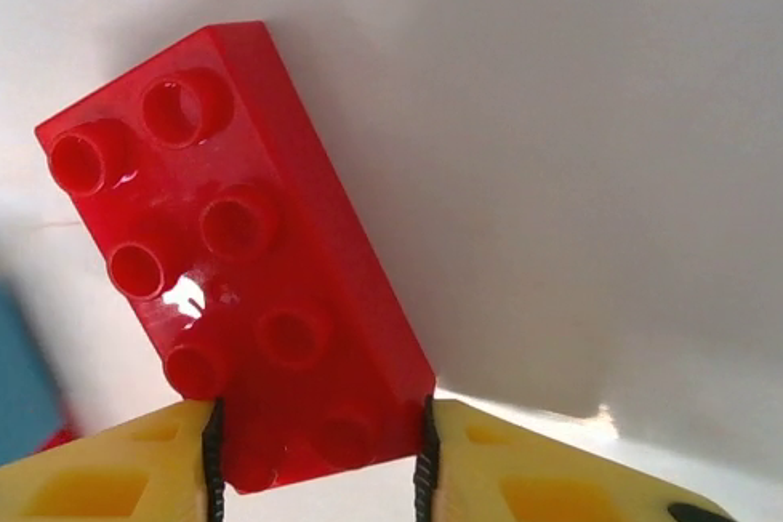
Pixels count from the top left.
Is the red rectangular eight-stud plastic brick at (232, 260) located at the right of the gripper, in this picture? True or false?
False.
